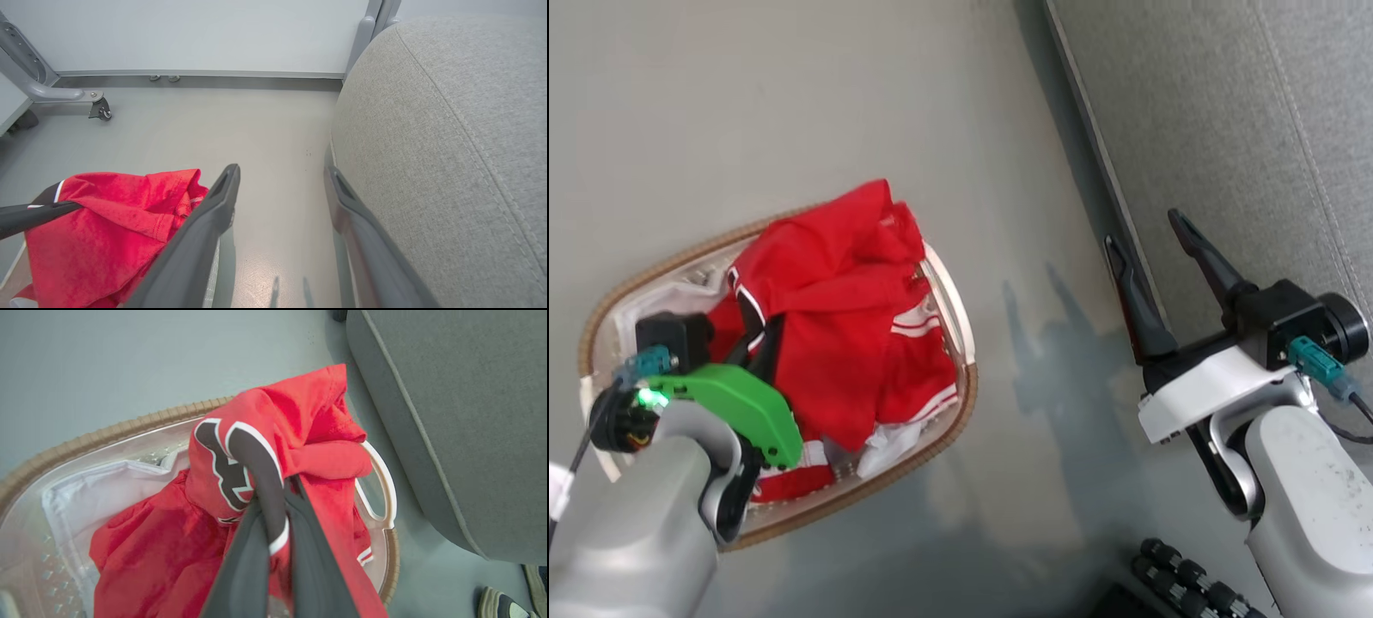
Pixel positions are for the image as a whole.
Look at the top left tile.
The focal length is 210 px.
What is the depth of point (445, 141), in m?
0.172
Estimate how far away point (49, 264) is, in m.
0.190
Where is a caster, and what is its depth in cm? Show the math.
Location: (100, 110)
Opposite edges: (99, 118), (102, 96)
Apparent size = sqrt((102 - 99)**2 + (118 - 96)**2) = 22 px
Actual size ~ 6.3 cm
Depth = focal length * actual size / apparent size = 210 * 6.3 / 22 = 60.1 cm
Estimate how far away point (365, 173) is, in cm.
25.6
